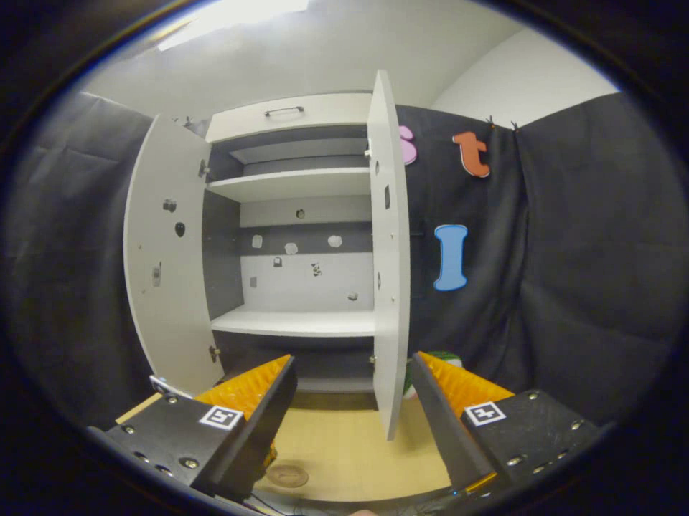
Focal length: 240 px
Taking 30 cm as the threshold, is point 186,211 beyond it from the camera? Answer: yep
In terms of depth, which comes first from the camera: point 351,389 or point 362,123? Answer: point 362,123
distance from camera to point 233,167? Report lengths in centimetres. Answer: 70.5 cm
